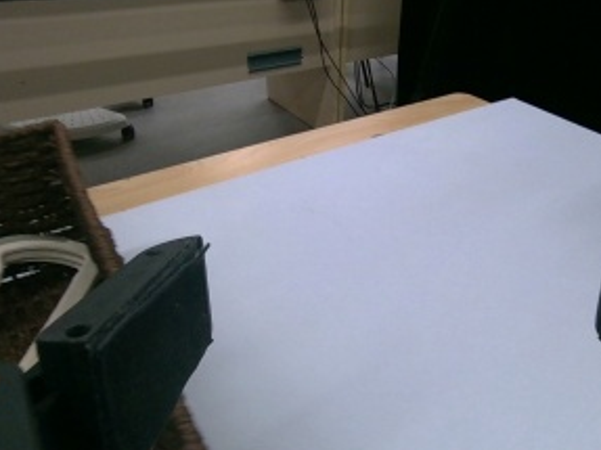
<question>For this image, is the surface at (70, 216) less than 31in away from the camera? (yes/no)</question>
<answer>yes</answer>
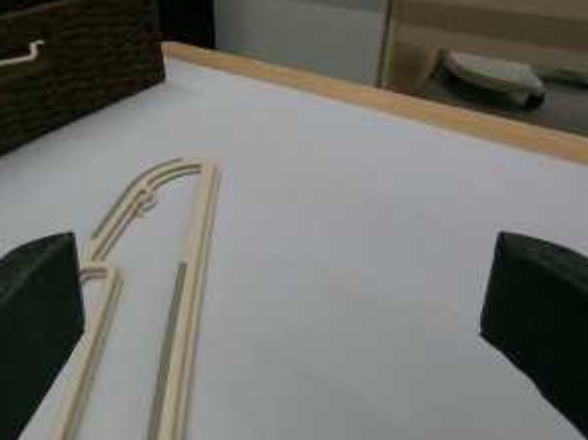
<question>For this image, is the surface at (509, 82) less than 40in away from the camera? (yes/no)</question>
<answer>no</answer>
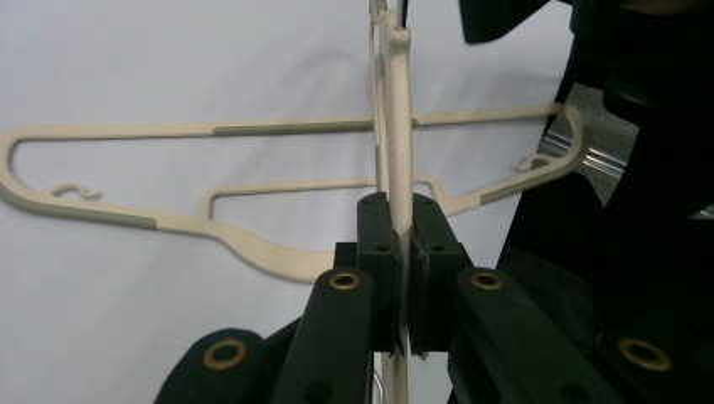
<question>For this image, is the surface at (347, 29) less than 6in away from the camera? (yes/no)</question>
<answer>no</answer>
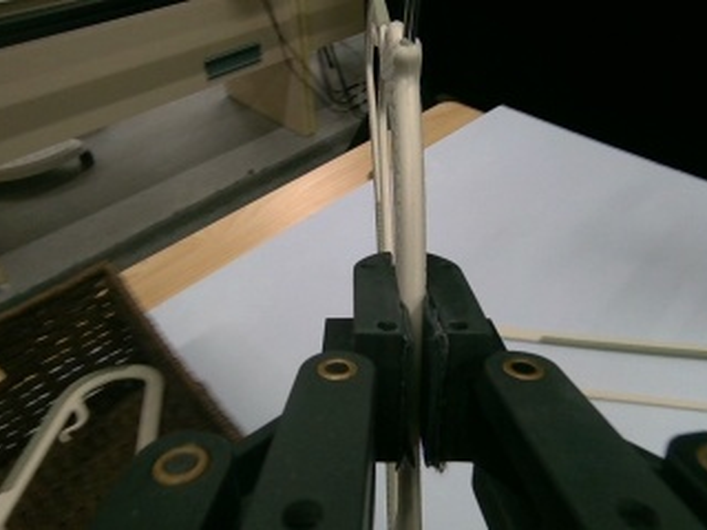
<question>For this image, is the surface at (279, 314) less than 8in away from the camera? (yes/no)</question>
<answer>no</answer>
